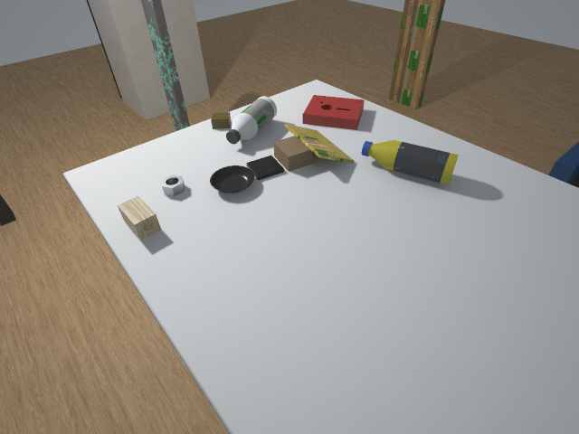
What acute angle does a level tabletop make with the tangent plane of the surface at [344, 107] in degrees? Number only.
0
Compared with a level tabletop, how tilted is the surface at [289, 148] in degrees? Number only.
0
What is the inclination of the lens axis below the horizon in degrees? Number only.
42
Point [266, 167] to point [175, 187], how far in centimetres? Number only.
18.5
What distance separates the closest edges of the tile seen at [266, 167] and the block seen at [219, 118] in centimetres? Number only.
17.1
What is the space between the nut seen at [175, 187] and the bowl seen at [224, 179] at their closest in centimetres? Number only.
5.2
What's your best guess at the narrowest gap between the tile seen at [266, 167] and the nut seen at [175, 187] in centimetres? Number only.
13.4
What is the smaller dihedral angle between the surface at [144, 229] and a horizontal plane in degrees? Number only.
90
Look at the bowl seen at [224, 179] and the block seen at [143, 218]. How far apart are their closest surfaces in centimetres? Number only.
12.1
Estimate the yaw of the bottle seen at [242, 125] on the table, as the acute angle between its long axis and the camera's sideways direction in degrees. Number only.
64
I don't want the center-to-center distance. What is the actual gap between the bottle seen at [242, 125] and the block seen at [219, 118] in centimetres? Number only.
3.1
